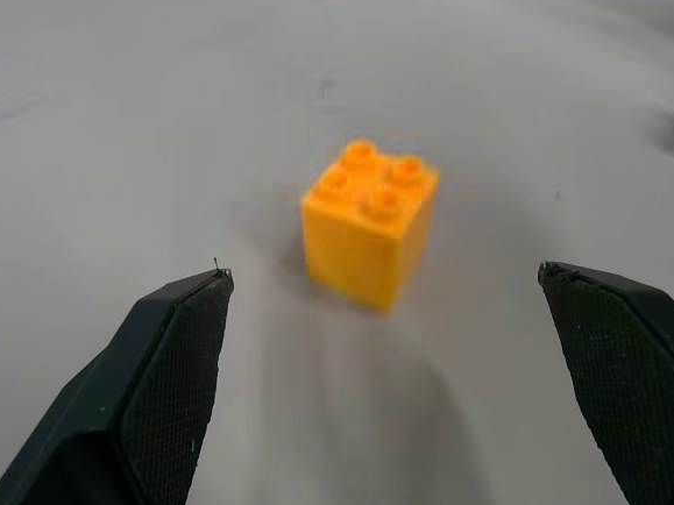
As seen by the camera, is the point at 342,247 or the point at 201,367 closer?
the point at 201,367

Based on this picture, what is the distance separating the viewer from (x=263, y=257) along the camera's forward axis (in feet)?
0.55

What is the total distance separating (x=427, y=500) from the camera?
0.12 metres

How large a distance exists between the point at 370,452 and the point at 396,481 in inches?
0.40

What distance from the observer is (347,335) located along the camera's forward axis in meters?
0.15

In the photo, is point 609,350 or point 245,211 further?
point 245,211

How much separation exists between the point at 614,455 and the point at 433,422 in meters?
0.06

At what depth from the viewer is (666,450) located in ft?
0.20

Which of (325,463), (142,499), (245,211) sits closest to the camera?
(142,499)

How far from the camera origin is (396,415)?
0.439 ft

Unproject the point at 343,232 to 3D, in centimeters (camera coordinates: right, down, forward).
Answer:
(0.2, -0.6, 13.8)

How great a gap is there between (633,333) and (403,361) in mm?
85

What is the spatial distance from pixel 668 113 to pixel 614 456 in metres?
0.23

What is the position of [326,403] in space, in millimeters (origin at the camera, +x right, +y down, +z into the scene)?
(-3, 45, 137)

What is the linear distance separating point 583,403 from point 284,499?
0.257ft

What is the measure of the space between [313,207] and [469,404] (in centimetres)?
7.5

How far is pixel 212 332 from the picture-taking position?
0.289 feet

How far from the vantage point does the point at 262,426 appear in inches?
5.19

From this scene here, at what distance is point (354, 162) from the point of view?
0.14 m

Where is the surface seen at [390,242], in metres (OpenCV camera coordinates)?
(0.015, -0.003, 0.131)

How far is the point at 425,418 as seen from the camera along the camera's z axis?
133 mm

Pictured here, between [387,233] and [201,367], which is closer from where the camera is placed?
[201,367]

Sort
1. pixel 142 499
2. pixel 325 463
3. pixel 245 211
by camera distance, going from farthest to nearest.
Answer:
1. pixel 245 211
2. pixel 325 463
3. pixel 142 499
